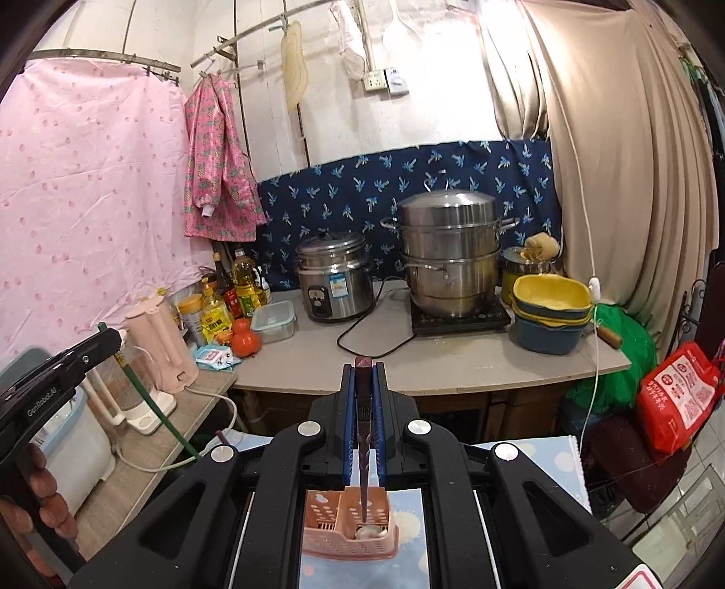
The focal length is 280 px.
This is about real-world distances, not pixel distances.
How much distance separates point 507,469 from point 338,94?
1.271m

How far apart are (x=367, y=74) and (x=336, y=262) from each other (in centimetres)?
79.0

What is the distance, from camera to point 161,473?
37.9cm

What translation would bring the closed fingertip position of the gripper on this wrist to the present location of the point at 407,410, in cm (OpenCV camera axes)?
(1.3, -0.2, -4.2)

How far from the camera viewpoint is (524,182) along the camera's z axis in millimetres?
815

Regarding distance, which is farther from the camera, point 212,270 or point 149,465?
point 212,270

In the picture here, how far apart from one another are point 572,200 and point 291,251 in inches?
44.08

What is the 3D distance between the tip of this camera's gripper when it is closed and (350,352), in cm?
62.5

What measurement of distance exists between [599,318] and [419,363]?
59.8cm

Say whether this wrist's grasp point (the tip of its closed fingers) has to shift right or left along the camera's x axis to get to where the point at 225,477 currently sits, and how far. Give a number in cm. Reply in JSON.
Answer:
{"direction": "left", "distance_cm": 3.5}

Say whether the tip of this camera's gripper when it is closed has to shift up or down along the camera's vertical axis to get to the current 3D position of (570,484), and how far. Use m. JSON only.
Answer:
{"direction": "down", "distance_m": 0.268}

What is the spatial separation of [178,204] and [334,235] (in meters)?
0.662

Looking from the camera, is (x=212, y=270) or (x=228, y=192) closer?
(x=228, y=192)

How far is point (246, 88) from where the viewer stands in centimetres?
93.4

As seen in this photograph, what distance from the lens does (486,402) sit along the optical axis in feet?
2.417

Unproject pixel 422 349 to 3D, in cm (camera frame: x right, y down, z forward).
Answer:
(15.1, 11.7, 71.9)

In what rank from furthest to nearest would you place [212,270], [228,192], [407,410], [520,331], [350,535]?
[212,270]
[228,192]
[520,331]
[350,535]
[407,410]

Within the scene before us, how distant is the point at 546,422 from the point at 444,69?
1381 millimetres

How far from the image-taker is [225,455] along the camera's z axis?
6.1 cm

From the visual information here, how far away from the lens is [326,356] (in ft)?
2.490

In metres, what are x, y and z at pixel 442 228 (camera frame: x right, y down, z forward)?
(0.187, -0.183, 0.641)

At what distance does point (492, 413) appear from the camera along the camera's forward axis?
0.758 m

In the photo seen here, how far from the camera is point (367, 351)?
0.749 meters

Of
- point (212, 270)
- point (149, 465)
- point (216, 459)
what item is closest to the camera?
point (216, 459)

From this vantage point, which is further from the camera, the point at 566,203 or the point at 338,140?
the point at 338,140

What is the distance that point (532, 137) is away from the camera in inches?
30.81

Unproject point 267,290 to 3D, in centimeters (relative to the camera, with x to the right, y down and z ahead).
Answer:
(-39.1, -5.9, 108.3)
